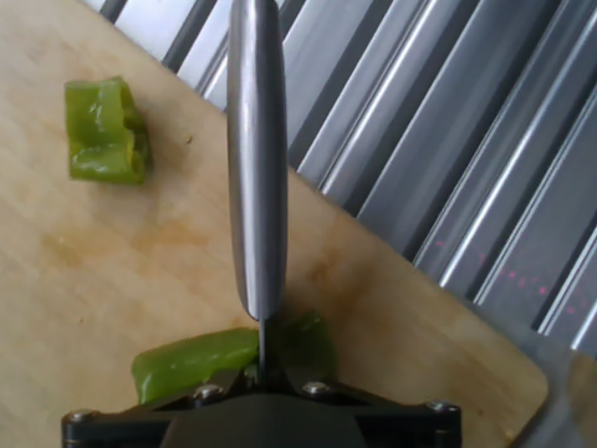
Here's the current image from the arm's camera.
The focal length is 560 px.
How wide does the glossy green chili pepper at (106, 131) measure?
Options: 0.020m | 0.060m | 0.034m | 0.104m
0.034m
